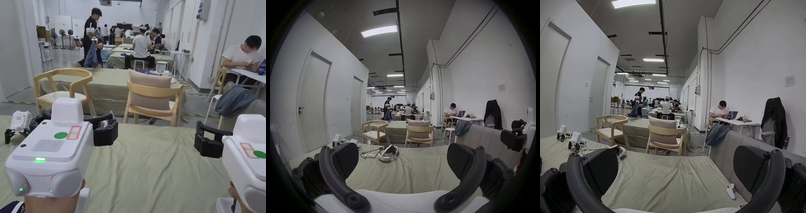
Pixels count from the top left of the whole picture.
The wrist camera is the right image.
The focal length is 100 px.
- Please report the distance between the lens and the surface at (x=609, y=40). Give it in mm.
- approximately 2696 millimetres
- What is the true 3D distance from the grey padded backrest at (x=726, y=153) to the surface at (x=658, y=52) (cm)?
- approximately 865.7 centimetres
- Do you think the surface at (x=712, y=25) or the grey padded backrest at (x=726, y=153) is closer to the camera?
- the grey padded backrest at (x=726, y=153)
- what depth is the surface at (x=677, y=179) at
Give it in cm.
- approximately 65.6 centimetres
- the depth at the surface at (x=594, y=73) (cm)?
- approximately 245.5 centimetres
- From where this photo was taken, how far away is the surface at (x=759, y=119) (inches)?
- approximately 62.1 inches
